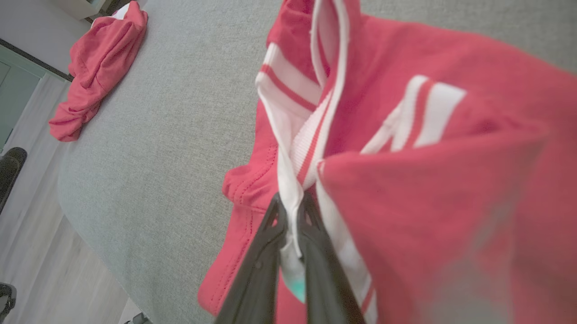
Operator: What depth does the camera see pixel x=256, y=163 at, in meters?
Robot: Its depth is about 0.140 m.
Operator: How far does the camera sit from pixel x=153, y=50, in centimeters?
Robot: That's 28.6 cm.
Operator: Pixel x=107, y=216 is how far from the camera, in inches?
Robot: Somewhere near 9.8 in.
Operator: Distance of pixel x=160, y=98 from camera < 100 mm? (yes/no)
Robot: No
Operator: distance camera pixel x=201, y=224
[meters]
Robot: Looks like 0.170 m.
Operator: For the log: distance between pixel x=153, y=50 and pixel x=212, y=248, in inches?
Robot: 11.1 in
